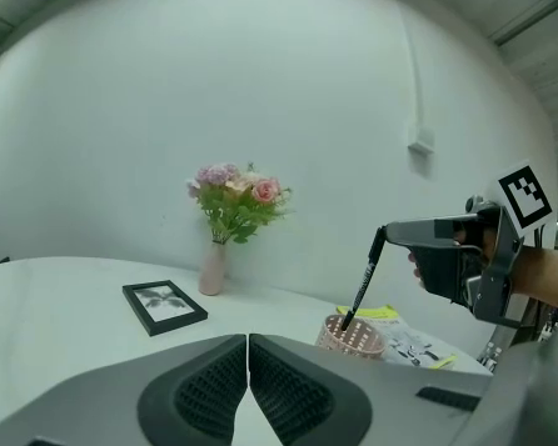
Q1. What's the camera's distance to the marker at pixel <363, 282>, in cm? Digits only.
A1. 22.2

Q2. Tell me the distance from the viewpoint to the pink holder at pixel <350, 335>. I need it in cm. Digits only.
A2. 24.6

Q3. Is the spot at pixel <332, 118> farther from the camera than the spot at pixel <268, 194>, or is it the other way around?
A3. spot at pixel <332, 118>

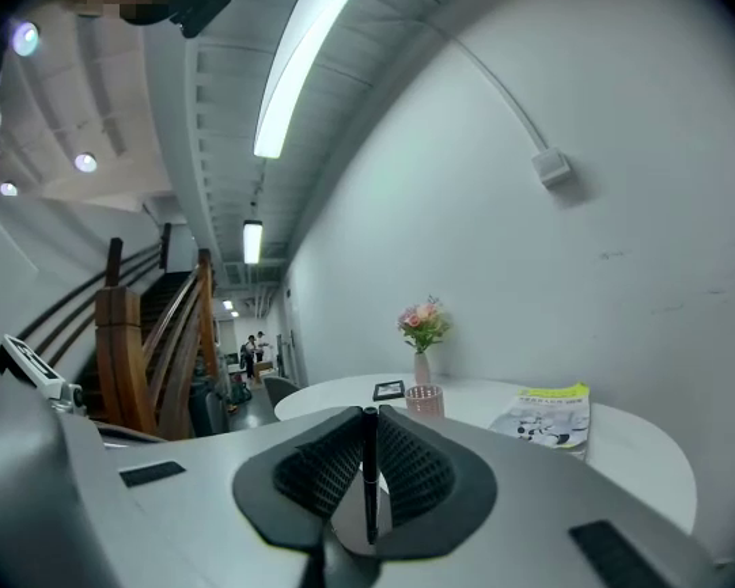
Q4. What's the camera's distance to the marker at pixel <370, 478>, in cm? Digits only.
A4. 10.6

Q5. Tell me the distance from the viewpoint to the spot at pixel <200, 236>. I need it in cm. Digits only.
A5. 222.2

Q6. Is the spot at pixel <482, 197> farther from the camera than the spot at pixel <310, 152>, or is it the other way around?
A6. spot at pixel <310, 152>

